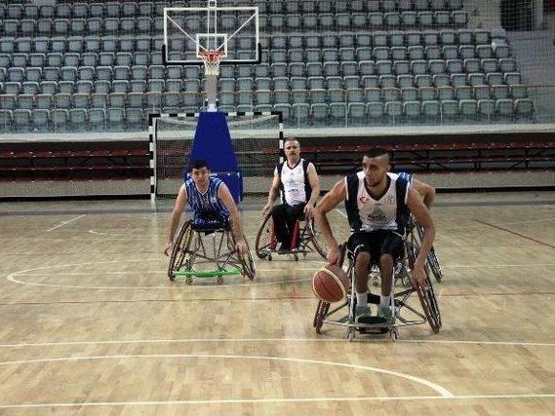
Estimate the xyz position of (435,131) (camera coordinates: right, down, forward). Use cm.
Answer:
(341, -166, 2357)

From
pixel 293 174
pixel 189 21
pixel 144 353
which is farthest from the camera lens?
pixel 189 21

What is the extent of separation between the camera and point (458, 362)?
7.02m

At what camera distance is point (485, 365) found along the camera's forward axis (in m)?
6.92

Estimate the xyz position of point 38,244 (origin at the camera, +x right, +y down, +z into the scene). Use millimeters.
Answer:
(-3424, 517, 15664)

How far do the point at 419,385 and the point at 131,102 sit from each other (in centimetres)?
1758

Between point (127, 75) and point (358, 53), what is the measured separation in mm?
5295

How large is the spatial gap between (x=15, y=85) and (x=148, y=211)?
193 inches

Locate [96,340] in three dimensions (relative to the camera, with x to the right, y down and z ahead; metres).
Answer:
(-1.34, 0.98, 8.08)

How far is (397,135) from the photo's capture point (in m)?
24.9

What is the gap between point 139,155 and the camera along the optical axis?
24.5m

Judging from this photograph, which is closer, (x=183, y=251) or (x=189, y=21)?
(x=183, y=251)

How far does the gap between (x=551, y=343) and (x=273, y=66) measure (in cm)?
1749

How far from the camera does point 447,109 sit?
77.3 feet

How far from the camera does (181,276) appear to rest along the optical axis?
1191 centimetres

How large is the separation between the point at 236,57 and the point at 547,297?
49.3 feet

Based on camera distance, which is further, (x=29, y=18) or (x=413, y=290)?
(x=29, y=18)

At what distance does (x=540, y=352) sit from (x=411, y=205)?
1398mm

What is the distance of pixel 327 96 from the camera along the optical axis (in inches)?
923

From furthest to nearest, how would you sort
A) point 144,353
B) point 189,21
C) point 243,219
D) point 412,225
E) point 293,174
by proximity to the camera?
point 189,21 → point 243,219 → point 293,174 → point 412,225 → point 144,353

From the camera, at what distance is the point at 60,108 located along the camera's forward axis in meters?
23.2

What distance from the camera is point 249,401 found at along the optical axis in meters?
6.06

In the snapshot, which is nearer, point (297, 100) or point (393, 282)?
point (393, 282)
